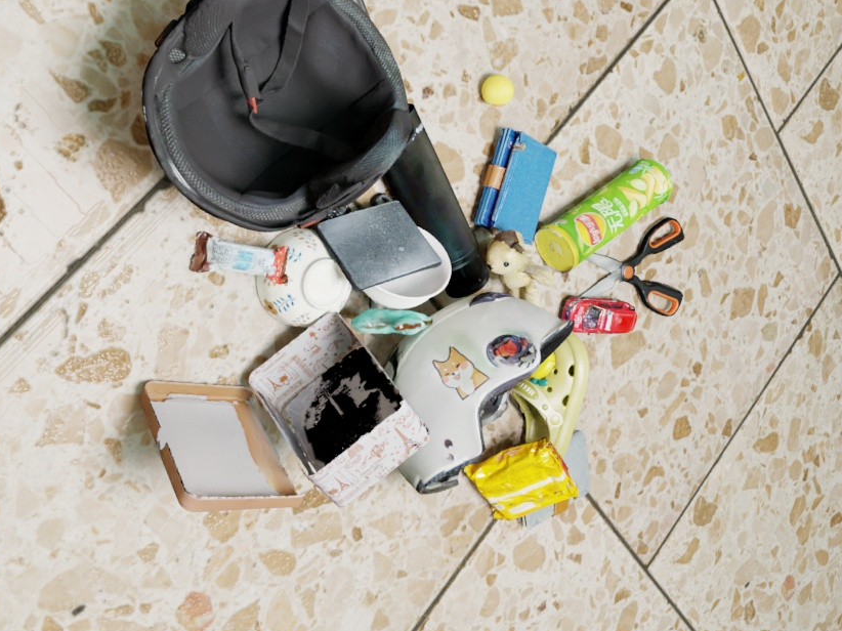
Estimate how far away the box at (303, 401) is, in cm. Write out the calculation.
Edge pixels: (168, 476), (398, 390)
True size across the line of sight ≈ 25.8 cm
Apparent size = √((398 - 168)² + (476 - 390)²) = 246 px
Focal length ≈ 940 px
Distance = focal length · true size / apparent size = 940 · 25.8 / 246 = 98.6 cm
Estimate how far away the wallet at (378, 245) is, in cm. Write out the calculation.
Edge pixels: (316, 227), (441, 262)
True size across the line of sight ≈ 14.6 cm
Apparent size = √((441 - 316)² + (262 - 227)²) = 130 px
Distance = focal length · true size / apparent size = 940 · 14.6 / 130 = 105.6 cm
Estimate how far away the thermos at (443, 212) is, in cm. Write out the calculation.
Edge pixels: (408, 105), (488, 278)
True size across the line of sight ≈ 23.1 cm
Apparent size = √((488 - 408)² + (278 - 105)²) = 191 px
Distance = focal length · true size / apparent size = 940 · 23.1 / 191 = 113.7 cm
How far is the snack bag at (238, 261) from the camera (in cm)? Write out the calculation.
Edge pixels: (194, 251), (285, 264)
True size across the line of sight ≈ 9.9 cm
Apparent size = √((285 - 194)² + (264 - 251)²) = 92 px
Distance = focal length · true size / apparent size = 940 · 9.9 / 92 = 101.2 cm
